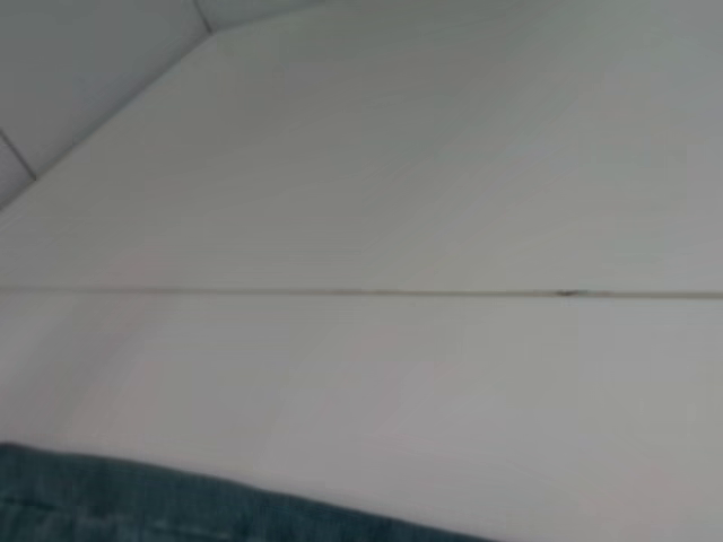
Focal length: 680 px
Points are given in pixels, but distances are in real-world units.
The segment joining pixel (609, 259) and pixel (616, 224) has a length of 3 cm.
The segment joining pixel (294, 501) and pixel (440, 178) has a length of 26 cm.
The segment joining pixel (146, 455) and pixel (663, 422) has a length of 26 cm.
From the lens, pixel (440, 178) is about 49 cm away.
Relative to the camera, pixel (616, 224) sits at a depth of 38 cm.
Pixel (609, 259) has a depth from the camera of 36 cm.
